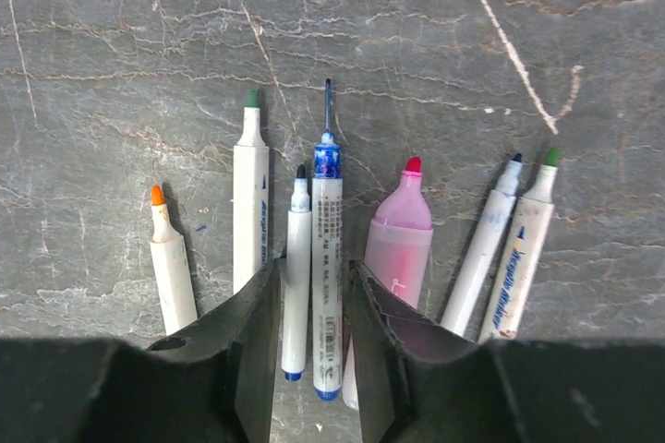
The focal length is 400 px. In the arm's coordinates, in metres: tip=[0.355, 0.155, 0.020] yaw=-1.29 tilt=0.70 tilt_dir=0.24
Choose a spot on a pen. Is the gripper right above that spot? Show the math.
Pen: pixel (532, 217)
Where the gripper would land: (314, 264)
Gap right in the picture ≈ 0.081 m
Gap up in the picture ≈ 0.018 m
Picture right, in the arm's axes = (cos(yaw), sin(yaw)) = (cos(-1.29), sin(-1.29)) = (0.277, -0.961)
Picture up, in the arm's axes = (-sin(yaw), cos(yaw)) = (0.961, 0.277)
Move = gap right × picture right + gap up × picture up = 0.081 × (0.277, -0.961) + 0.018 × (0.961, 0.277) = (0.040, -0.073) m
New position = tip + move = (0.355, 0.155) + (0.040, -0.073) = (0.395, 0.082) m
Length of the move = √(0.040² + (-0.073)²) = 0.083 m
Lined up (within 0.02 m)? 0.083 ≥ 0.02, so no
